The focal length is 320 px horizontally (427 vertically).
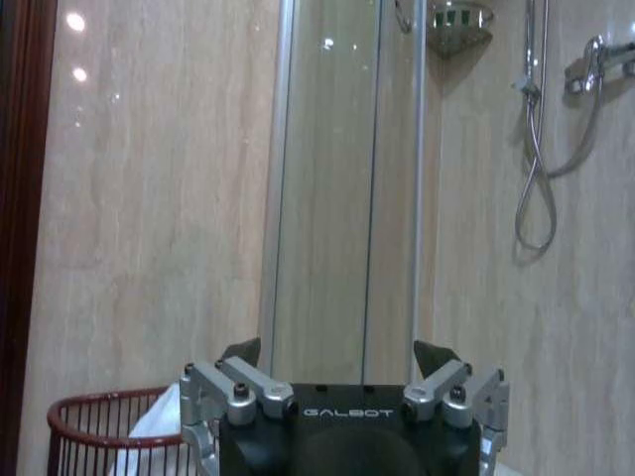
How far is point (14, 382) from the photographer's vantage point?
1.989 feet

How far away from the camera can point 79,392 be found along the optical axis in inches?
26.58

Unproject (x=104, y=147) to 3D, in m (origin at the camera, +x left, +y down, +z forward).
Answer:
(0.483, -0.151, 0.709)

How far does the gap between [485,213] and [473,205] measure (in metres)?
0.056

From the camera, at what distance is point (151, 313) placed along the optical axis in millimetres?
759

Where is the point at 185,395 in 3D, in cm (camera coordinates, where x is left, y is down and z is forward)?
(7.7, 6.5, 17.7)

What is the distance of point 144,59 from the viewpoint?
2.490 feet

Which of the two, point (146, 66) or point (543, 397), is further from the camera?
point (543, 397)

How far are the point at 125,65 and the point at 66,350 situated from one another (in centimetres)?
48.1

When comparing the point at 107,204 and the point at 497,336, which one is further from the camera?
the point at 497,336

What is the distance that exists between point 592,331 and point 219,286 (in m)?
1.155

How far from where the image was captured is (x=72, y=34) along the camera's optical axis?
67.8cm

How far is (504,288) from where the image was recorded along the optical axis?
1.238m

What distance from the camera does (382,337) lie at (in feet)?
2.074

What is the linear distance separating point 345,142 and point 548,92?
3.039 feet

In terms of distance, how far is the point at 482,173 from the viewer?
4.412 ft

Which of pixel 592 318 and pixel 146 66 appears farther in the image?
pixel 592 318
